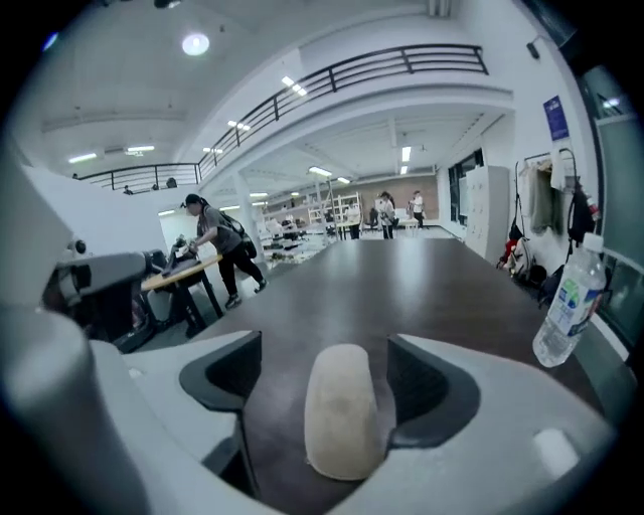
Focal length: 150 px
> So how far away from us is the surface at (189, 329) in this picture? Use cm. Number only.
145.4
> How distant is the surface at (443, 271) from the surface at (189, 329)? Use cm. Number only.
250.0
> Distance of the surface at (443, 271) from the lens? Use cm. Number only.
45.8
